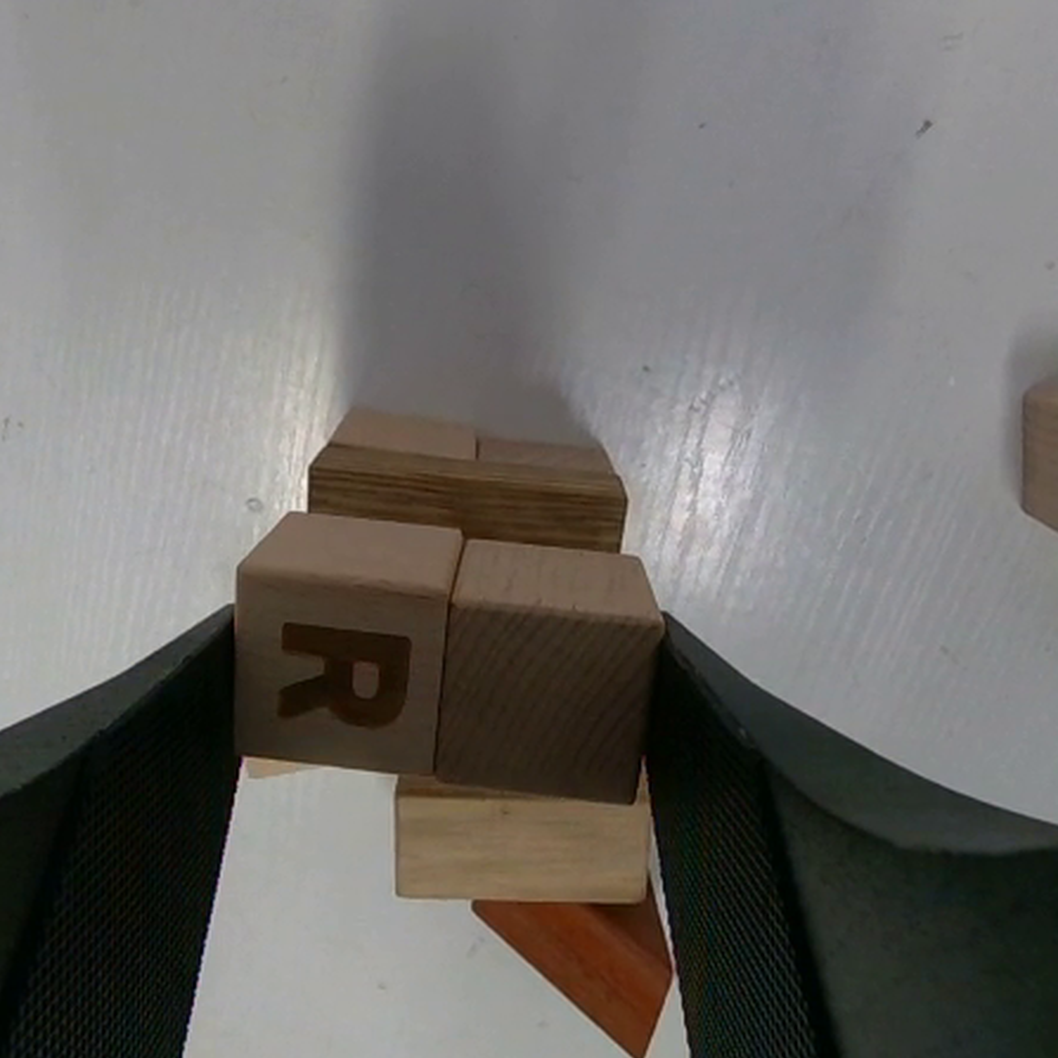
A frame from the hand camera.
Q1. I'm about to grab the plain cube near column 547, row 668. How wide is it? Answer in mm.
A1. 29 mm

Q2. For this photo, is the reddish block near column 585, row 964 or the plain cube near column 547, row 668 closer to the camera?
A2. The plain cube

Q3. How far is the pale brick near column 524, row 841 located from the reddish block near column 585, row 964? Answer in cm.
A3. 4.1 cm

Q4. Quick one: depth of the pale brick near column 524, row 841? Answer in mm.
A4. 214 mm

